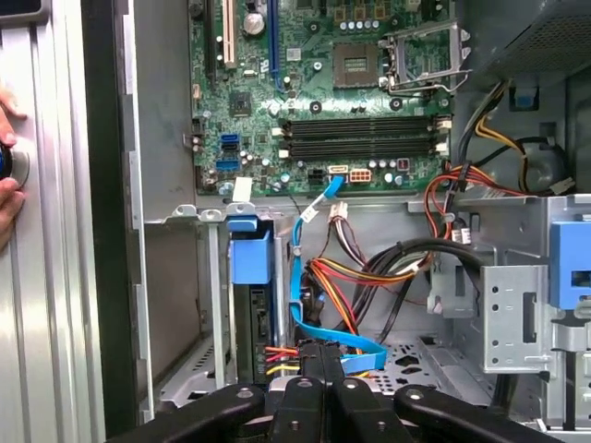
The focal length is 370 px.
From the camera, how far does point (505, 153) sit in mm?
348

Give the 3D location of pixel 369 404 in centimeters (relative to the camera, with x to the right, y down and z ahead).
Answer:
(2.1, 5.0, 10.2)

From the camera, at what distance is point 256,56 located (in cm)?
35.2

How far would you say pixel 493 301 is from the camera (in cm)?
20.3

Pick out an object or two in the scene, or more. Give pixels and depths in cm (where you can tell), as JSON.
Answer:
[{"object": "motherboard", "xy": [306, 92], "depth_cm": 35.0}, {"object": "blue ribbon cable", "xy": [298, 278]}, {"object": "disk", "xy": [250, 314], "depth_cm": 22.3}]

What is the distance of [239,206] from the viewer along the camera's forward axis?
0.218 m

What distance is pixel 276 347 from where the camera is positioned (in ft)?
0.722

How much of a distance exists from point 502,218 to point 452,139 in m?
0.122

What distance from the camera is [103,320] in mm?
208

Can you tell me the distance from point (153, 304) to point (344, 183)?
19.6 centimetres

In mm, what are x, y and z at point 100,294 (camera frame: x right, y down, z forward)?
(-112, 39, 208)

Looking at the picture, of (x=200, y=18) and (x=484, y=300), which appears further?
(x=200, y=18)

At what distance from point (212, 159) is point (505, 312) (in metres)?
0.278

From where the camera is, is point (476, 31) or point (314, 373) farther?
point (476, 31)

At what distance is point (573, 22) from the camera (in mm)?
221

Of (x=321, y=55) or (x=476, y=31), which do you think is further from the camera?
(x=321, y=55)

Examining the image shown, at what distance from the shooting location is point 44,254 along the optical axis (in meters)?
0.398

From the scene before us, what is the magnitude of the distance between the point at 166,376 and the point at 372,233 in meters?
0.222
